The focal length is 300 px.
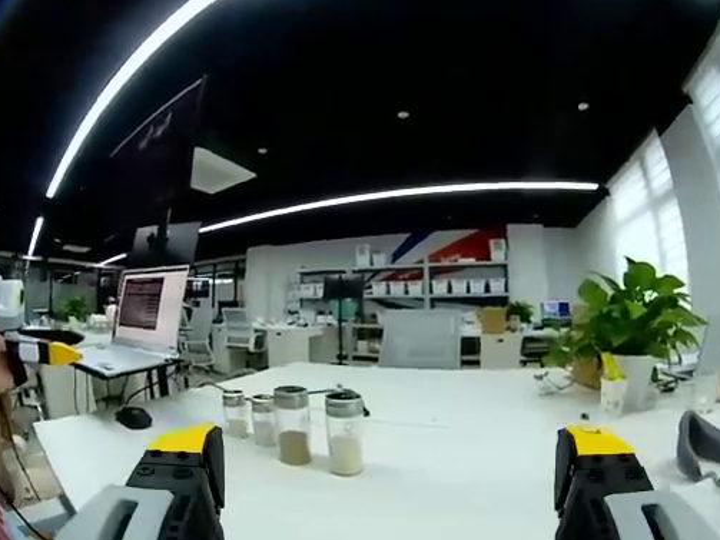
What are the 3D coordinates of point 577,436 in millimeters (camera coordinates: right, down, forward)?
(79, 60, 76)

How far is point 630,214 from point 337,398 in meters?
3.92

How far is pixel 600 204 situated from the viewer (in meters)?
3.30

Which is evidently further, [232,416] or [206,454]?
[232,416]

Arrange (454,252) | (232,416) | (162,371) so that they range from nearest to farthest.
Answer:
1. (232,416)
2. (162,371)
3. (454,252)

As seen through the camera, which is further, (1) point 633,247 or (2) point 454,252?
(2) point 454,252

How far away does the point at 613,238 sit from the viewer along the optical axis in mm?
2973

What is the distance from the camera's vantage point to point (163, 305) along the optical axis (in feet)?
2.36

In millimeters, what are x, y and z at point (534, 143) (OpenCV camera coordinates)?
(1977, -1529, 2877)

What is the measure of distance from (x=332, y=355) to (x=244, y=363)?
1350 millimetres

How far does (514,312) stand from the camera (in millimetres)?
2901

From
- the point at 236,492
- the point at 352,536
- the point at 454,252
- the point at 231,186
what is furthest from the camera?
the point at 454,252

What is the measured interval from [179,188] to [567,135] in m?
3.59

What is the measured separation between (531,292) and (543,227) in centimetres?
128.5

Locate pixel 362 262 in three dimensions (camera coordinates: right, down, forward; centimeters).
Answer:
(5.2, -13.5, 568.4)

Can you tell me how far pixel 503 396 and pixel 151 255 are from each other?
2.09 m

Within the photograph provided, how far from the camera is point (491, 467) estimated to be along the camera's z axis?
35.2 cm

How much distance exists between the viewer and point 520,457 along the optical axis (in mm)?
365

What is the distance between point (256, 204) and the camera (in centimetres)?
469.5

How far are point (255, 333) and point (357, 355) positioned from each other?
2.29m

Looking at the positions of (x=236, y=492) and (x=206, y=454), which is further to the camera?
(x=236, y=492)

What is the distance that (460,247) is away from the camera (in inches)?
204.84

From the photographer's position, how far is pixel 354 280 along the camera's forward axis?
4324 mm
